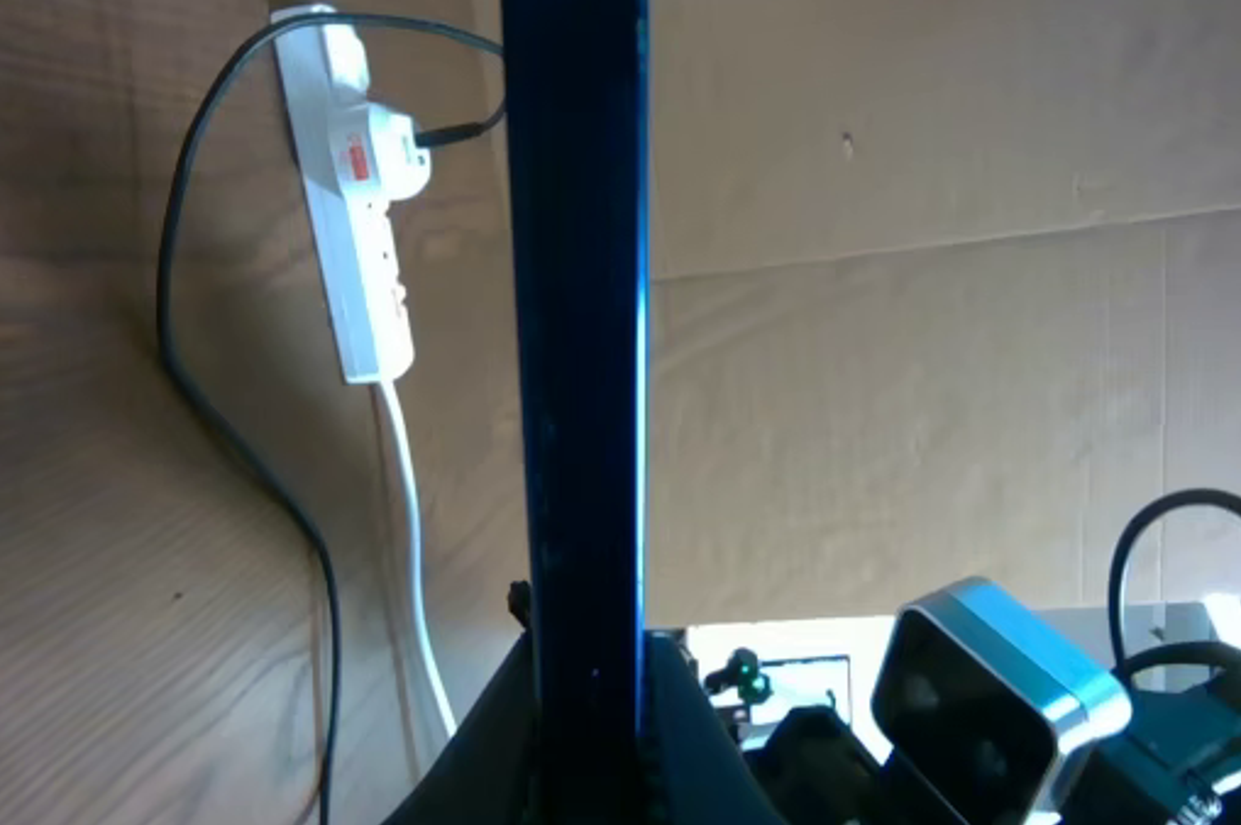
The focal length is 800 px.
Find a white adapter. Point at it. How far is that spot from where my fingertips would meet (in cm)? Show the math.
Where the fingertips would meet: pixel (599, 677), depth ≈ 9.5 cm
White adapter: pixel (365, 164), depth ≈ 41.6 cm
Ahead = object depth - fingertip depth = 41.6 - 9.5 = 32.1 cm
Right of the fingertips ≈ -12.6 cm
Down from the fingertips ≈ -15.5 cm
Distance = sqrt(ahead^2 + right^2 + down^2) = sqrt(32.1^2 + (-12.6)^2 + (-15.5)^2) = 37.8 cm
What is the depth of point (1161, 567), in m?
0.858
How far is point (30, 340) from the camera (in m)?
0.252
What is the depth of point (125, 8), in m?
0.310
